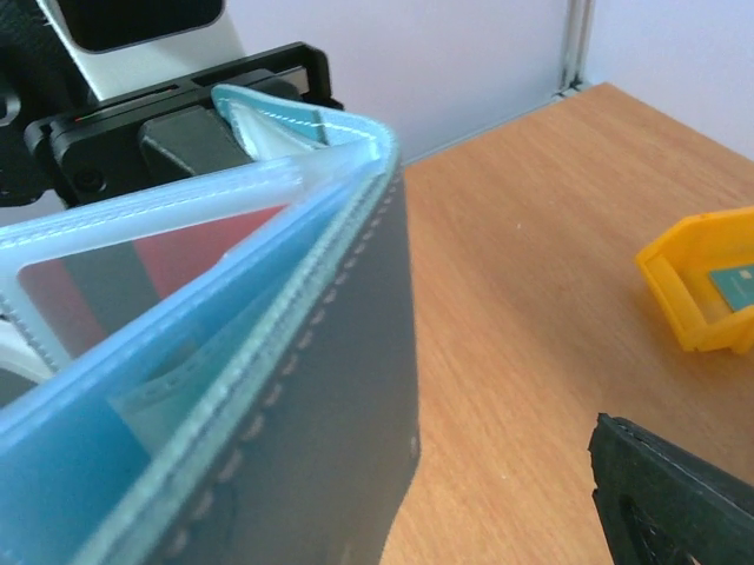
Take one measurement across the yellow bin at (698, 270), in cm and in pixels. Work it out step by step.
Actual size ≈ 13.4 cm
Opposite edges: (695, 215), (695, 349)
Apparent size = 349 − 215 = 134 px
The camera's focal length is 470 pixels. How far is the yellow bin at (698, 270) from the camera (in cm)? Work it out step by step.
Depth = focal length × actual size / apparent size = 470 × 13.4 / 134 = 47.0 cm
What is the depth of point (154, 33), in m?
0.123
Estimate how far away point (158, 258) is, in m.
0.079
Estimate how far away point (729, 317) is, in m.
0.401
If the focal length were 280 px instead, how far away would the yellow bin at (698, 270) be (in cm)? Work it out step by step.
Depth = focal length × actual size / apparent size = 280 × 13.4 / 134 = 28.0 cm
